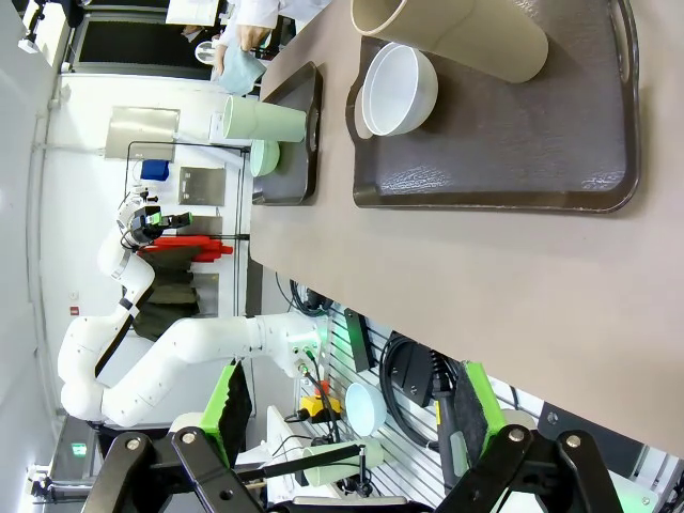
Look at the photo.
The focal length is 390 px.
Query: By how much does the camera's distance to point x=181, y=63 exceed its distance to point x=522, y=276? Tell me briefly.
Result: by 3387 mm
Query: Can you measure point x=181, y=63 to point x=107, y=177? Tell me briefly.
Result: I'd say 1526 mm.
Query: Estimate the distance from the camera to point x=647, y=98. Tell me briefly.
Result: Estimated at 203 mm.
